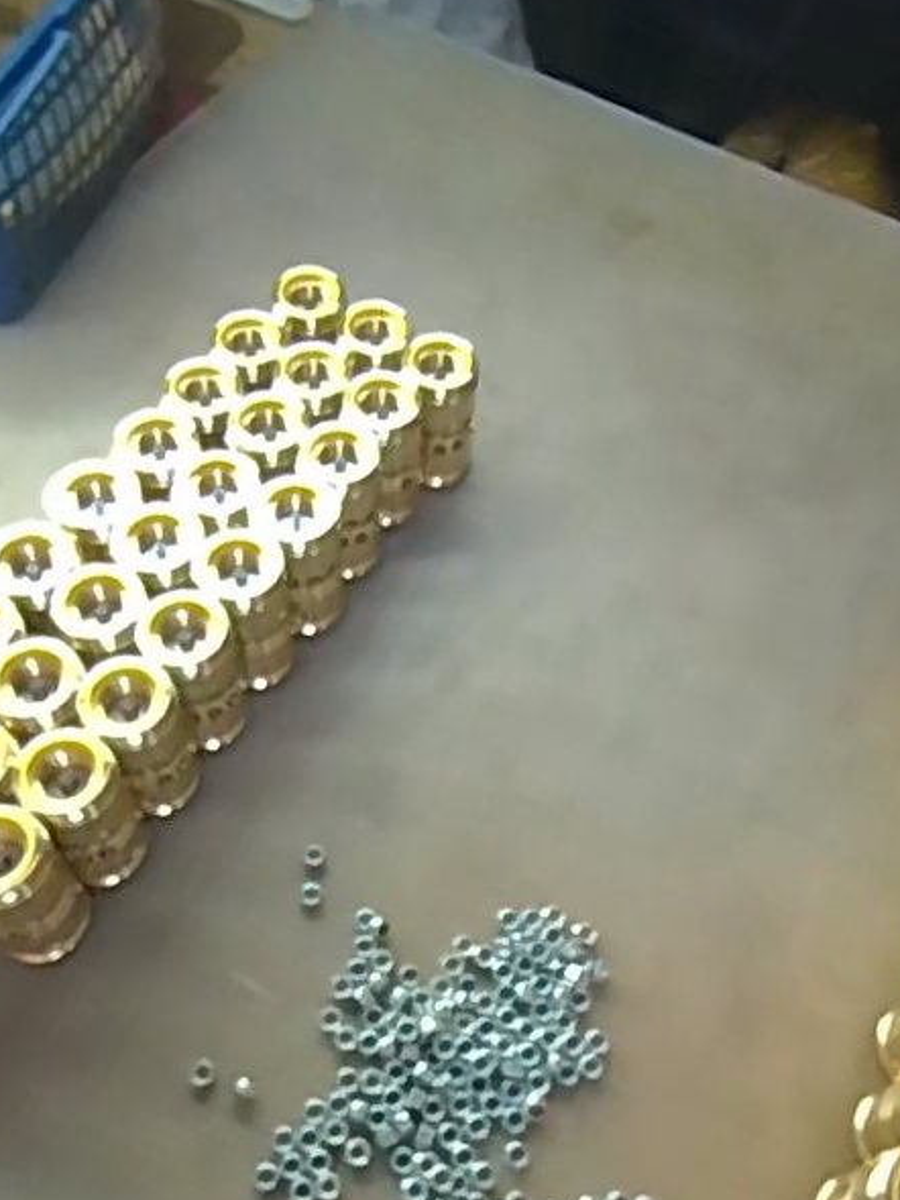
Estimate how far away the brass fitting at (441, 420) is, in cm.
48.8
